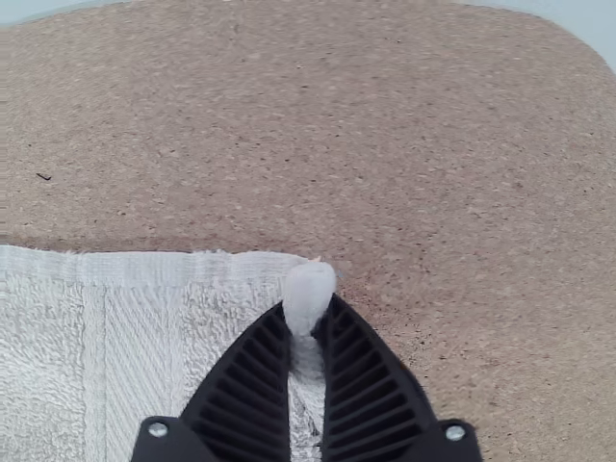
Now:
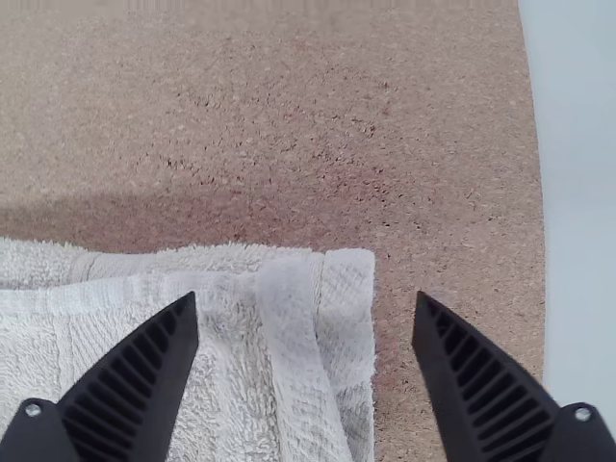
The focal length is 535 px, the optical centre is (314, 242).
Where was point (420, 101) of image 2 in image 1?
[536, 377]
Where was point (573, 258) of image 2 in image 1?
out of view
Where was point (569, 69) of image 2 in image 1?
out of view
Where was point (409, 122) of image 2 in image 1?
[521, 410]
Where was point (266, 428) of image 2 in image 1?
out of view
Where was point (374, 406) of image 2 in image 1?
out of view
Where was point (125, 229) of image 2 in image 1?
out of view
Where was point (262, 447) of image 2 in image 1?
out of view
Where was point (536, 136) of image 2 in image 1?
out of view
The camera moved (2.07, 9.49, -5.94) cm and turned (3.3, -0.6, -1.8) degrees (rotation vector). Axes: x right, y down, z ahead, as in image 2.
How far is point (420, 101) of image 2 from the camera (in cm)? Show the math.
In image 1: (536, 377)
Lens distortion: too large to triangulate
Estimated depth ≈ 18.1 cm
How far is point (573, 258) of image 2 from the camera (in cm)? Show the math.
In image 1: out of view, so can't triangulate
Estimated depth ≈ 17.2 cm
